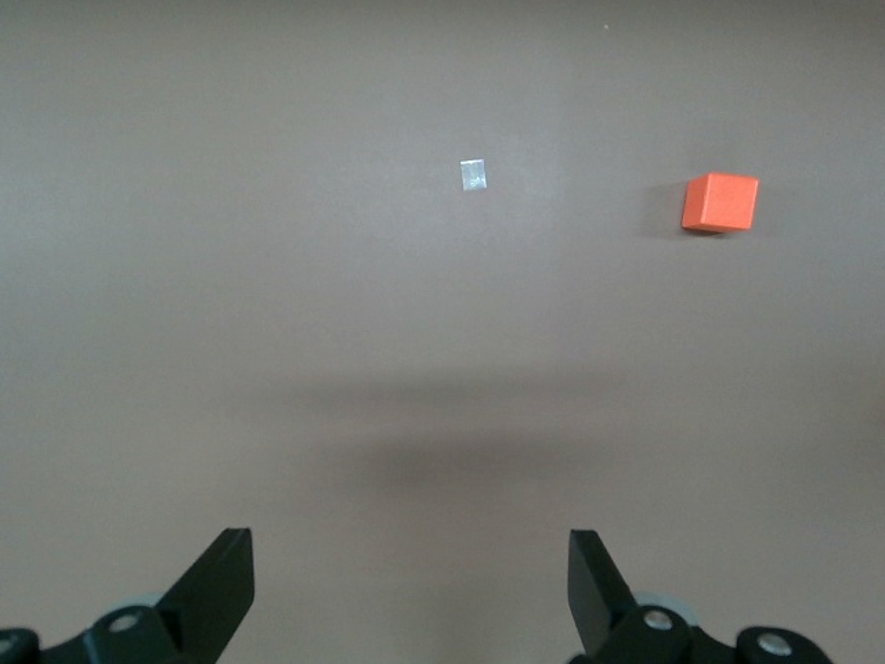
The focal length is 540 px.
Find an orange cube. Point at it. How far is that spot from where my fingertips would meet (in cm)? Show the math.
Where the fingertips would meet: pixel (413, 540), depth ≈ 16.4 cm
Orange cube: pixel (719, 202), depth ≈ 50.7 cm
Ahead = object depth − fingertip depth = 50.7 − 16.4 = 34.3 cm
Right of the fingertips ≈ 27.0 cm
Down from the fingertips ≈ -19.1 cm
Distance = √(ahead² + right² + down²) = √(34.3² + 27.0² + (-19.1)²) = 47.6 cm
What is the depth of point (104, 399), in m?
0.597
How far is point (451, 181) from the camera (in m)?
0.557
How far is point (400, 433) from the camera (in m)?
0.597
